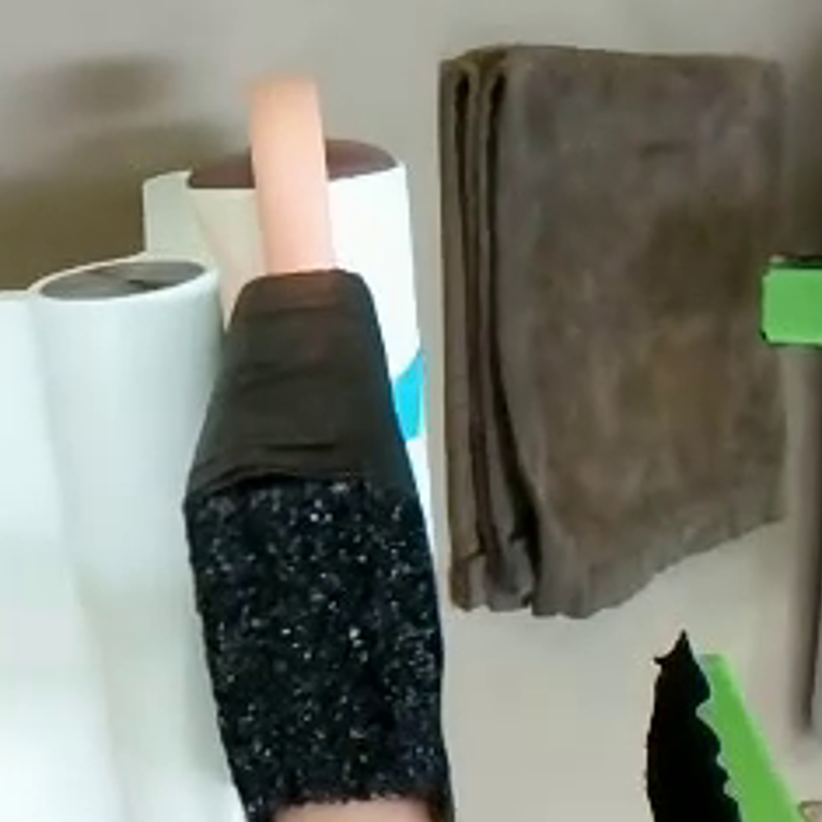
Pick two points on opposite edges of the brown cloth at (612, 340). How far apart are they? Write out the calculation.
Actual size ≈ 16.4 cm
Edge pixels: (612, 54), (612, 603)
Size in pixels = 603 - 54 = 549 px
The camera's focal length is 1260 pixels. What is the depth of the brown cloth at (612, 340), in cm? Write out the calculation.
Distance from the camera = focal length × actual size / size in pixels = 1260 × 16.4 / 549 = 37.6 cm
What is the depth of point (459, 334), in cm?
33.2
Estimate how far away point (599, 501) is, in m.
0.37
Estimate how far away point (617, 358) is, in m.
0.37
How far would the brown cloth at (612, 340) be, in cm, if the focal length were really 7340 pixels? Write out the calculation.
Distance from the camera = focal length × actual size / size in pixels = 7340 × 16.4 / 549 = 219.3 cm
